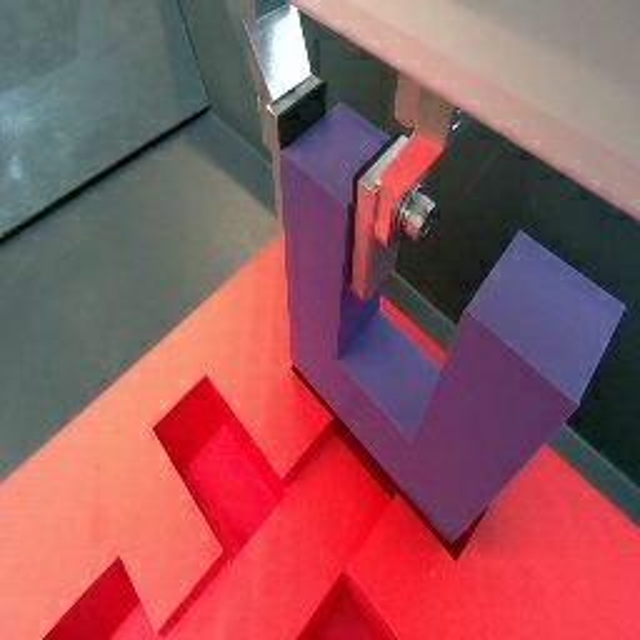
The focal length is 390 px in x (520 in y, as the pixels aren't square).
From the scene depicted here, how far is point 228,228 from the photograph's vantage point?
0.341 meters

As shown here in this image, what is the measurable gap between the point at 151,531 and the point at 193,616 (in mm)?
33

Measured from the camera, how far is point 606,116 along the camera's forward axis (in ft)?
0.187

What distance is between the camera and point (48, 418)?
0.261 meters

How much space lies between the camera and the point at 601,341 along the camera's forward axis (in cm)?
9.8

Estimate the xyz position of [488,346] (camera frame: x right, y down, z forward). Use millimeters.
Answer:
(47, 5, 104)

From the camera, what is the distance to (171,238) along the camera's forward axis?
338mm

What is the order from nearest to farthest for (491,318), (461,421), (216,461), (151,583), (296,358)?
(491,318) → (461,421) → (151,583) → (296,358) → (216,461)

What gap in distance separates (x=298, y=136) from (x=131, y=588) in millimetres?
174

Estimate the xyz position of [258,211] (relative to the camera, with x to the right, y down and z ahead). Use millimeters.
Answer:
(-49, -73, 351)

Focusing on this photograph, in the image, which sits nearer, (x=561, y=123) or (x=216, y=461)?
(x=561, y=123)

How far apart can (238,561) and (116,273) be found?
225 millimetres

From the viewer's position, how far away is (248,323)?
22.6 centimetres

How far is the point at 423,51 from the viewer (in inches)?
2.87

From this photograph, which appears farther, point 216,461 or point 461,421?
point 216,461

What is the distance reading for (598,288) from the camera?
106mm

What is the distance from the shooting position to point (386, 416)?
0.540ft

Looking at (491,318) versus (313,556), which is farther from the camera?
(313,556)

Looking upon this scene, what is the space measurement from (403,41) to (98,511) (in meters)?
0.188

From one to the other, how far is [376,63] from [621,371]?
0.210 metres

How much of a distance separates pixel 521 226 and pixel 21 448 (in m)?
0.334

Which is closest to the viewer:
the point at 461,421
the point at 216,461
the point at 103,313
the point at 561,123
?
the point at 561,123

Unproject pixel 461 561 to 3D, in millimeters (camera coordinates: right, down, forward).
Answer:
(62, 77, 163)
